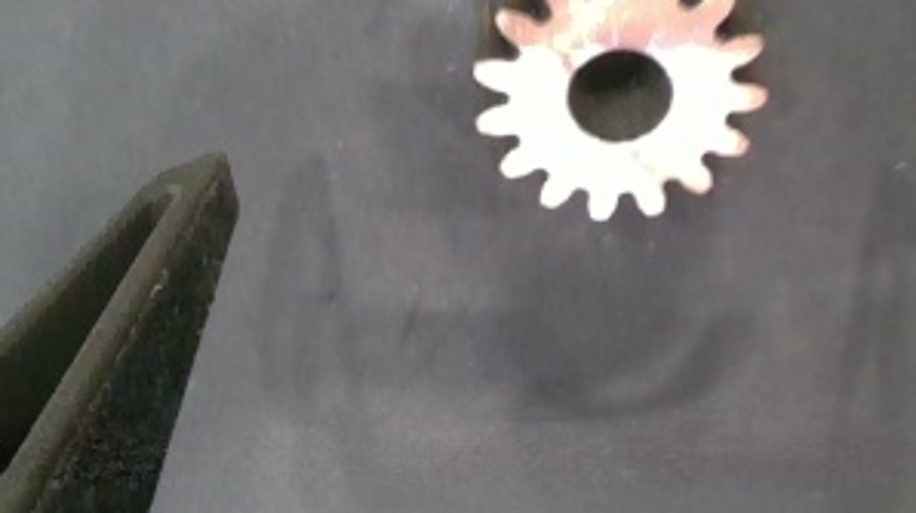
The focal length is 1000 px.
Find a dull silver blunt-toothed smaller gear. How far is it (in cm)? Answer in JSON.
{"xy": [625, 41], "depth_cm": 13.8}
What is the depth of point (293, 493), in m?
0.220
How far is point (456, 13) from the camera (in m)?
0.160
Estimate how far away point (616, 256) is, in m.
0.187
